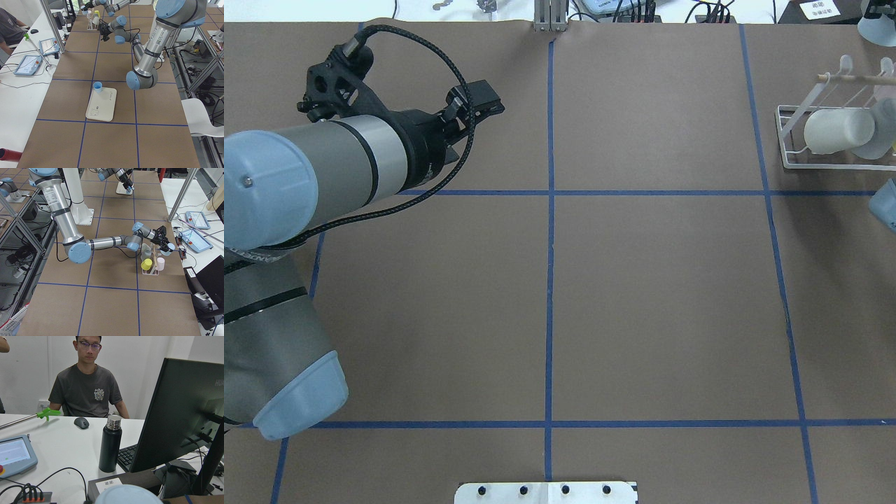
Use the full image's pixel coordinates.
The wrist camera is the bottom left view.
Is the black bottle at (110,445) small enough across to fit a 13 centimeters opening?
Yes.
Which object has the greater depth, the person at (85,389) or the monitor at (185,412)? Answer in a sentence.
Comparing how far the person at (85,389) and the monitor at (185,412) are from the camera, the farther is the person.
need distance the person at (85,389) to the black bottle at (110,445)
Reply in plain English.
Straight-line distance, the person at (85,389) to the black bottle at (110,445): 75.4 centimeters.
